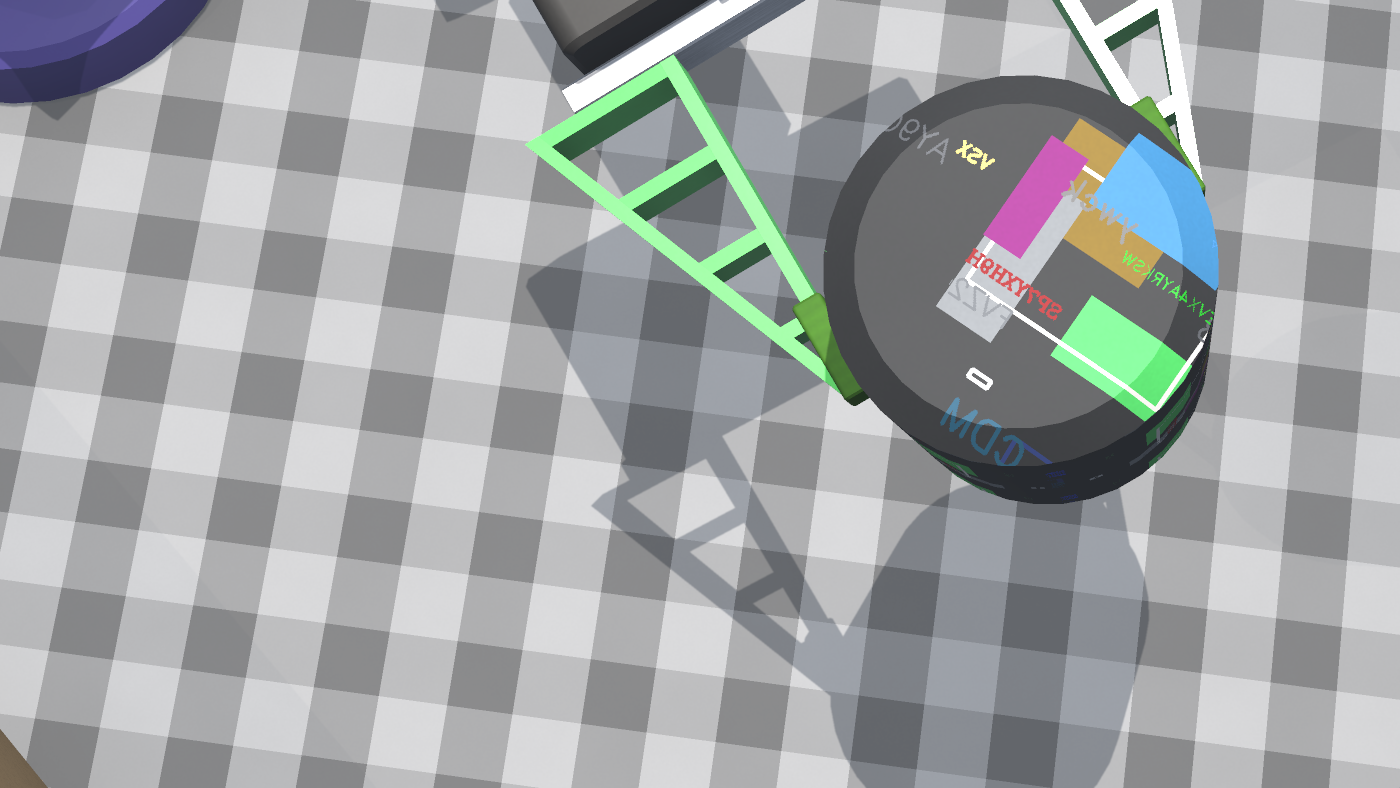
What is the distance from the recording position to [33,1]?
3.067 ft

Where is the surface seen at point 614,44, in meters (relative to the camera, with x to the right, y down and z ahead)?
(-0.017, -0.068, 0.590)

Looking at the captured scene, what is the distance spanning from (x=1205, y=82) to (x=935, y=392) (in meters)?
0.473

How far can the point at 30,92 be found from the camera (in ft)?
3.121

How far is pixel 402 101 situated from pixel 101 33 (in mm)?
96

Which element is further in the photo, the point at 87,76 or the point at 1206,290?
the point at 87,76

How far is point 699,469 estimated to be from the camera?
927mm

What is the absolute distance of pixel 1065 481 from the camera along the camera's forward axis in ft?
1.871

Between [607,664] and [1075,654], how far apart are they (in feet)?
0.458

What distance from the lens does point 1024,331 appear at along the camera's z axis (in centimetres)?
51.4

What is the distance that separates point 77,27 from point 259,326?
4.20 inches

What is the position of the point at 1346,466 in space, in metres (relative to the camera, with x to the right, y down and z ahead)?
(0.196, 0.022, 0.925)

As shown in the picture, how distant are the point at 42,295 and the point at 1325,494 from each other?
1.307 ft

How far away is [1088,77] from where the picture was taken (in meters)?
0.963

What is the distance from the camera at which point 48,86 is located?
0.949 metres

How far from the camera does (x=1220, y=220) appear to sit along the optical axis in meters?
0.949

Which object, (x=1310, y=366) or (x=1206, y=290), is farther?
(x=1310, y=366)

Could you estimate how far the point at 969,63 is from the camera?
964mm

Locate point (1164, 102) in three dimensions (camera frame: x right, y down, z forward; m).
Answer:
(0.089, -0.056, 0.583)

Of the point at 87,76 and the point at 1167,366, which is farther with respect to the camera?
the point at 87,76

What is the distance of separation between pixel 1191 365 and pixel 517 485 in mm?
435
